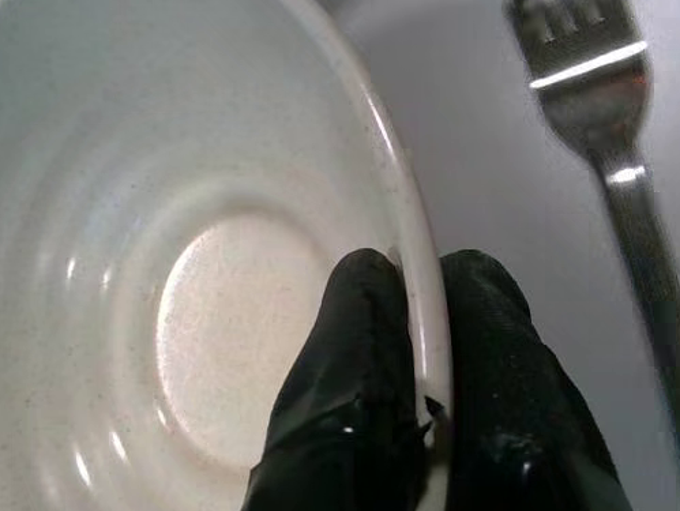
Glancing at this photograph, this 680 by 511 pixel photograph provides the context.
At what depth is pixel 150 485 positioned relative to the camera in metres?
0.154

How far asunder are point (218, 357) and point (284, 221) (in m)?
0.041

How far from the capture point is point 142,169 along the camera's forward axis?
0.511ft

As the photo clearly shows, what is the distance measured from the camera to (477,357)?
0.213 feet

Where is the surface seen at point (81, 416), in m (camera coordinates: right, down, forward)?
(-0.074, 0.046, 0.165)

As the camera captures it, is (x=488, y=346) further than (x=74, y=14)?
No

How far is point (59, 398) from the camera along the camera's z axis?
16.6 cm

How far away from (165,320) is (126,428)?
3.2 centimetres

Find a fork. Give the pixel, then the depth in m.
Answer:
(615, 141), 0.125 m

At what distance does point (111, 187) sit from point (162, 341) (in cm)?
4.6

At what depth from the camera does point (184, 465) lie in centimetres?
15.1

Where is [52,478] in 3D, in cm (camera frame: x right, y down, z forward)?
(-7.9, 6.2, 16.1)

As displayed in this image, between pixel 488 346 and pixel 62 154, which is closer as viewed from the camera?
pixel 488 346

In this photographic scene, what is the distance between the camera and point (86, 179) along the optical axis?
0.158 m

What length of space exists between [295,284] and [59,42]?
8.1 centimetres

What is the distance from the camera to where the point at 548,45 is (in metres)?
0.132

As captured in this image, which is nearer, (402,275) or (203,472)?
(402,275)

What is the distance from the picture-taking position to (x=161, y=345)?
160 mm
